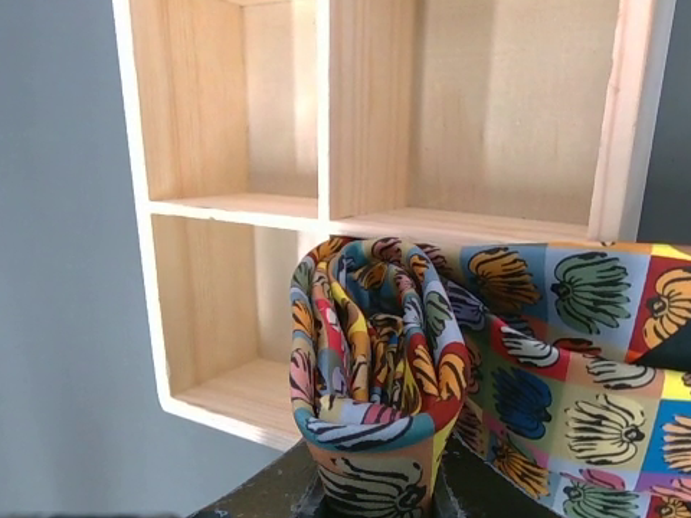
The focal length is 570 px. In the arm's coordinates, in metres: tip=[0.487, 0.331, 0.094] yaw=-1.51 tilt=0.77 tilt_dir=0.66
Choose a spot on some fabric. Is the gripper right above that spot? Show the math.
Fabric: at (647, 384)
Going straight down, the gripper lands at: (474, 345)
Offset right in the picture ≈ 0.062 m
Offset up in the picture ≈ 0.018 m (measured in the arm's xy plane; from this camera angle, the point appears below the landing spot)
Picture right, in the arm's axes = (cos(yaw), sin(yaw)) = (cos(-1.51), sin(-1.51)) = (0.061, -0.998)
Picture up, in the arm's axes = (-sin(yaw), cos(yaw)) = (0.998, 0.061)
Move = offset right × picture right + offset up × picture up = 0.062 × (0.061, -0.998) + 0.018 × (0.998, 0.061) = (0.022, -0.061) m
New position = tip + move = (0.487, 0.331) + (0.022, -0.061) = (0.509, 0.270) m
Distance to move = √(0.022² + (-0.061)²) = 0.065 m
Lined up (within 0.02 m)? 0.065 ≥ 0.02, so no
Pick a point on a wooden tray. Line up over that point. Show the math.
Wooden tray: at (438, 111)
Going straight down, the gripper lands at: (474, 345)
Offset right in the picture ≈ -0.014 m
Offset up in the picture ≈ 0.081 m
Picture right, in the arm's axes = (cos(yaw), sin(yaw)) = (cos(-1.51), sin(-1.51)) = (0.061, -0.998)
Picture up, in the arm's axes = (-sin(yaw), cos(yaw)) = (0.998, 0.061)
Move = offset right × picture right + offset up × picture up = -0.014 × (0.061, -0.998) + 0.081 × (0.998, 0.061) = (0.080, 0.019) m
New position = tip + move = (0.487, 0.331) + (0.080, 0.019) = (0.567, 0.350) m
Distance to move = √(0.080² + 0.019²) = 0.082 m
Lined up before moving (within 0.02 m)? 0.082 ≥ 0.02, so no
